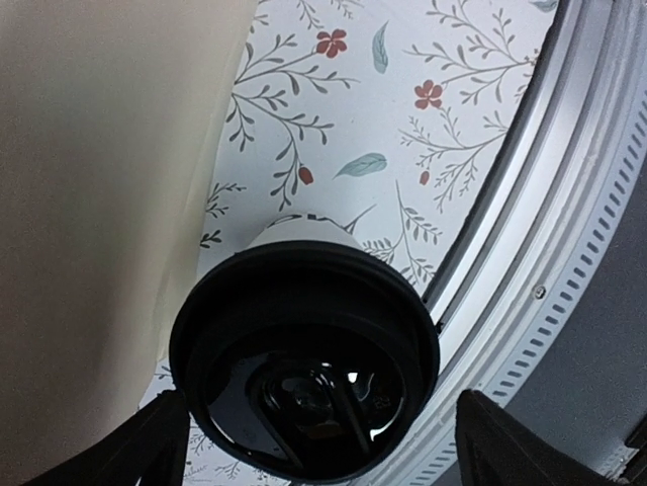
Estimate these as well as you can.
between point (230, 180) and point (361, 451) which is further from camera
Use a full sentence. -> Comparing point (361, 451) and point (230, 180), the more distant object is point (230, 180).
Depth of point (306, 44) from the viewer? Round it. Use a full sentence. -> The distance between the lens and point (306, 44) is 17 centimeters.
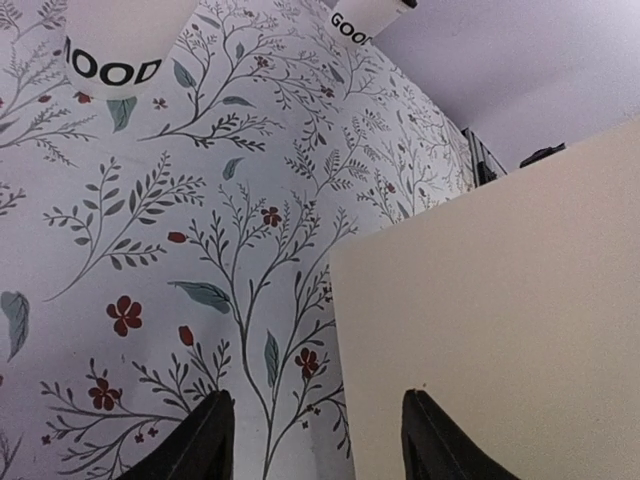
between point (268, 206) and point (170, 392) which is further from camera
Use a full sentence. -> Comparing point (170, 392) and point (268, 206), the more distant object is point (268, 206).
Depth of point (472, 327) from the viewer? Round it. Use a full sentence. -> The distance between the lens and point (472, 327) is 13 centimeters.
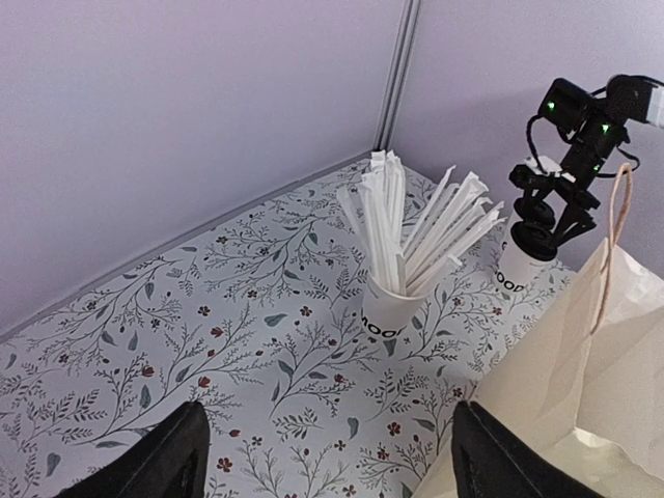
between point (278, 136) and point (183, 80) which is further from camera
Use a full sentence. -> Comparing point (183, 80) and point (278, 136), the more distant object is point (278, 136).
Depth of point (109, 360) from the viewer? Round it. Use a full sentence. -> The distance between the lens and point (109, 360) is 38 centimeters.
